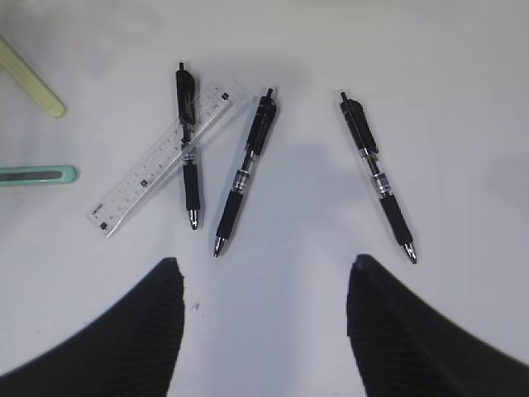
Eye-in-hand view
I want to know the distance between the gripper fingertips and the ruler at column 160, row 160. About 24.3 centimetres
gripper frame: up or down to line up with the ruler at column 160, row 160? Down
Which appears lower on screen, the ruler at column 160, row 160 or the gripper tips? The gripper tips
